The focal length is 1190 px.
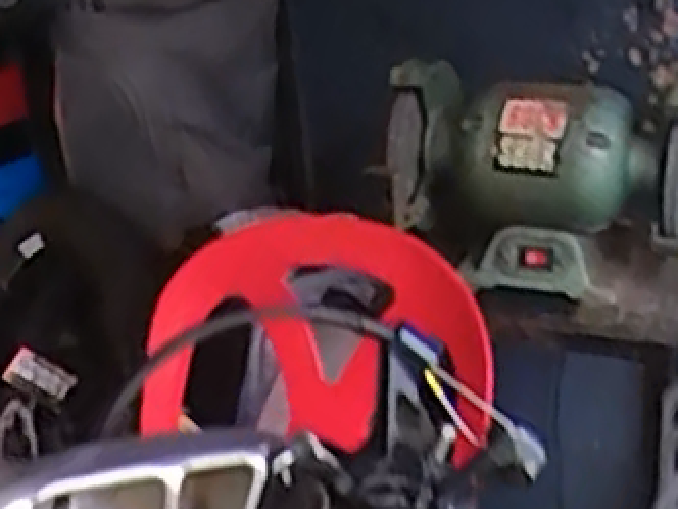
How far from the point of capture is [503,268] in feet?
3.793

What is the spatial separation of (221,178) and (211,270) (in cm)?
16.2

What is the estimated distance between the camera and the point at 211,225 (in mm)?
1462

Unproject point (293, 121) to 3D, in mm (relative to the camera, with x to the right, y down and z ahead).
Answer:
(-62, -178, 1596)

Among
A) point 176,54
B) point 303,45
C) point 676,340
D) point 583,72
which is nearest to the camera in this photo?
point 676,340

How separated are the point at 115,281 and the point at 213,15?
351mm

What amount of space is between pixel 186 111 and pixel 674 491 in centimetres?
115.1

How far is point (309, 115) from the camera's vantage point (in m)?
1.615

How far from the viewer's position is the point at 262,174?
60.24 inches

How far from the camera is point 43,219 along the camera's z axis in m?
1.573

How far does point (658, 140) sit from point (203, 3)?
1.943 ft

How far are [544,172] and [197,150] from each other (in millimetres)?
503

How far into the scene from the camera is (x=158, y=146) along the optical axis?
4.742ft

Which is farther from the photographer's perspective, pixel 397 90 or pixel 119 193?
pixel 119 193

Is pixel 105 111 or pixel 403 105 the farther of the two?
pixel 105 111

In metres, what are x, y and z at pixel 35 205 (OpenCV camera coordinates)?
(-0.407, -0.066, 1.596)

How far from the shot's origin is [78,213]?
1.530m

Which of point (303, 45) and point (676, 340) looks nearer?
point (676, 340)

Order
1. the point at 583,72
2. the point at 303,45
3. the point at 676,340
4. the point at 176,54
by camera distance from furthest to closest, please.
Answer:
the point at 303,45, the point at 176,54, the point at 583,72, the point at 676,340

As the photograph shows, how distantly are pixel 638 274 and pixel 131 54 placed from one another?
0.668 metres

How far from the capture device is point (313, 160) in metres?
1.607

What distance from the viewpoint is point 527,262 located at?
114.1 centimetres

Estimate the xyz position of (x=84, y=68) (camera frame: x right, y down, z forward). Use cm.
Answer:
(-31.7, -23.2, 148.7)
